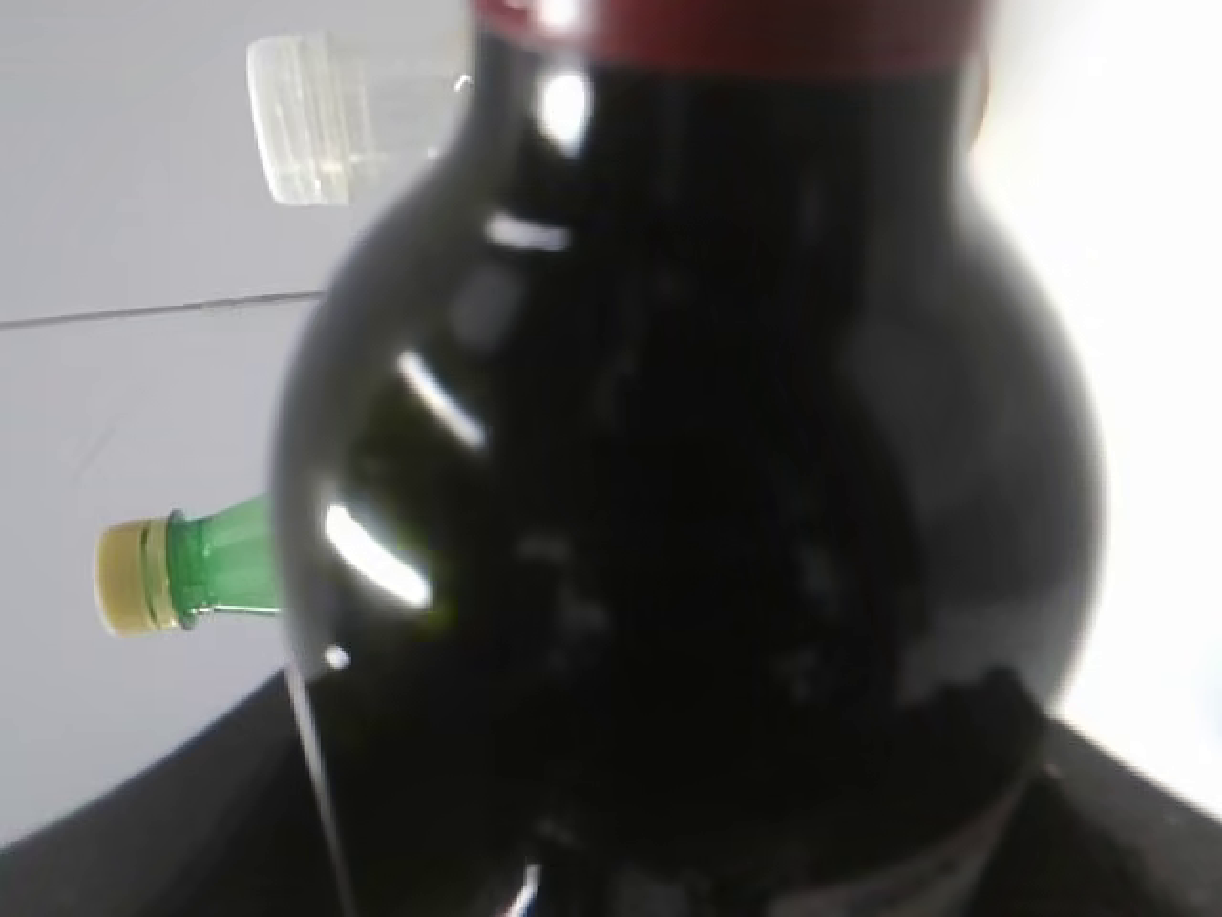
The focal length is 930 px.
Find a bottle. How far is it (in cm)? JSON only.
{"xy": [172, 572], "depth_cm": 24.9}
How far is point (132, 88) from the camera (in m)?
0.39
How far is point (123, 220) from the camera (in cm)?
40.9
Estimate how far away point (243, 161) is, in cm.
41.0
